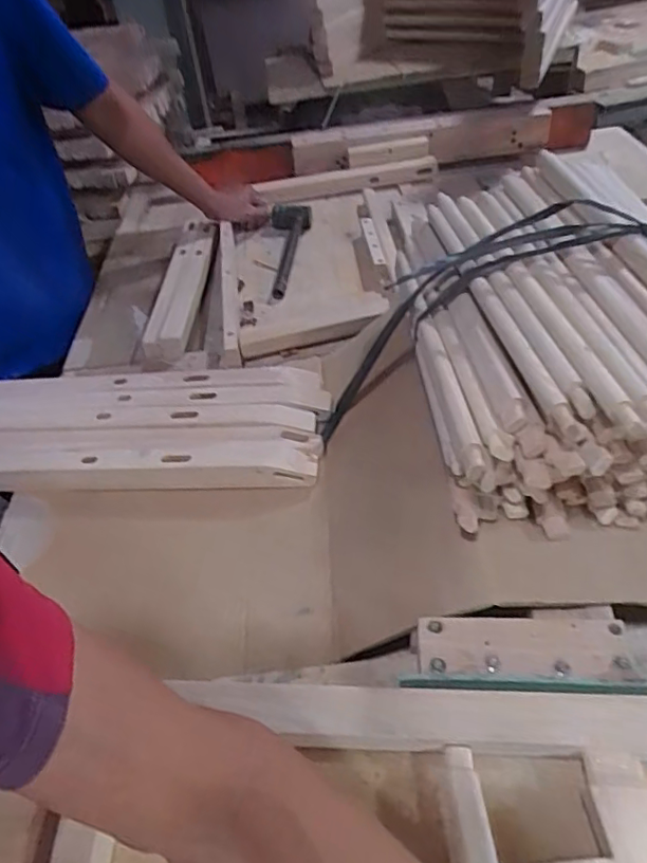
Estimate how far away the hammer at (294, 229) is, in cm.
115.1
